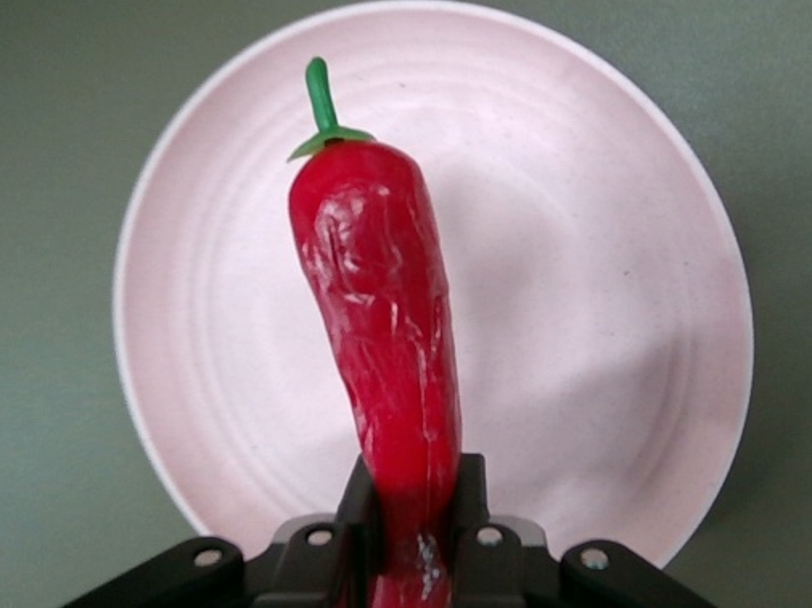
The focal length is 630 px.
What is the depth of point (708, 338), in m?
0.174
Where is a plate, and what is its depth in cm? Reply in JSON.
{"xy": [602, 296], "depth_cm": 18.9}
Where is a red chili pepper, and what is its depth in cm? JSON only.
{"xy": [365, 232], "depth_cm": 12.7}
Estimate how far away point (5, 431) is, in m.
0.253
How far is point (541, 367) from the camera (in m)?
0.196
